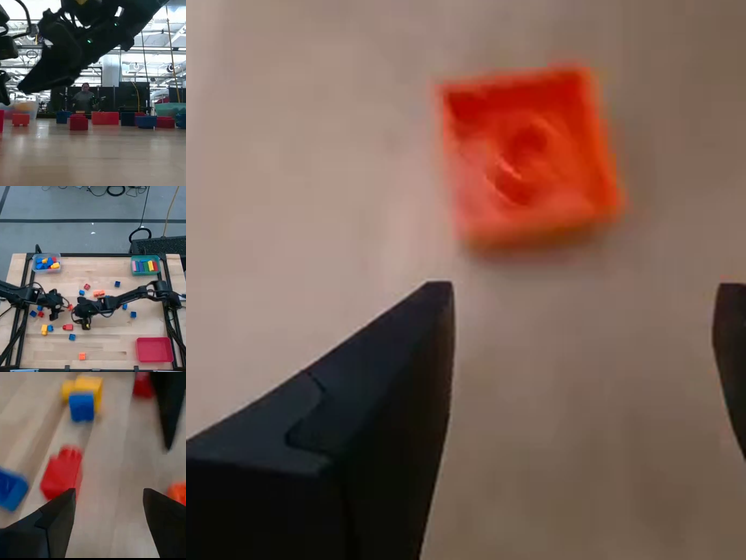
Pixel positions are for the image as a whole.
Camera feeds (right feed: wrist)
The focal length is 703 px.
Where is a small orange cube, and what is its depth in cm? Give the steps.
Pixel: (524, 158)
Edge pixels: (445, 173), (606, 140)
Apparent span = sqrt((606 - 445)^2 + (173 - 140)^2) = 164 px
Real span: about 3.2 cm
Distance from the camera = focal length * real span / apparent span = 703 * 3.2 / 164 = 13.7 cm
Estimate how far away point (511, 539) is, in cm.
13.9
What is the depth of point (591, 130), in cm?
14.0
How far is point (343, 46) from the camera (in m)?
0.163
